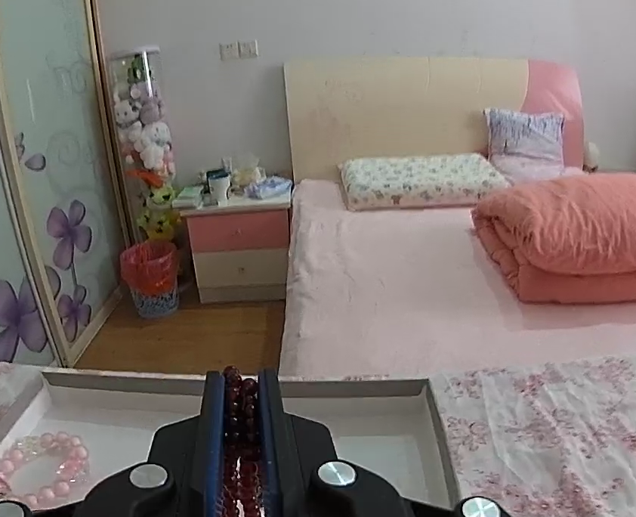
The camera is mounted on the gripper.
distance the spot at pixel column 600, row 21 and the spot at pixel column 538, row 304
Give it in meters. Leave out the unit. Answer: 1.88
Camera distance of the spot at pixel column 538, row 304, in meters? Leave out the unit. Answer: 1.08
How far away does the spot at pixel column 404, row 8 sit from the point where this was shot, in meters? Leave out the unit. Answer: 1.93
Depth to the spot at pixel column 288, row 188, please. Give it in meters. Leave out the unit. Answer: 2.04
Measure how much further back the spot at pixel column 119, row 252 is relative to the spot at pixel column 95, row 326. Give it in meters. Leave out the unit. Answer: 0.32
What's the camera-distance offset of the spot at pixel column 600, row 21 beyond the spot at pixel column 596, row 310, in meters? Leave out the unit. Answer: 0.89
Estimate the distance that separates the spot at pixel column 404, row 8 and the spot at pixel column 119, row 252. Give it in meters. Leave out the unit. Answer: 1.82
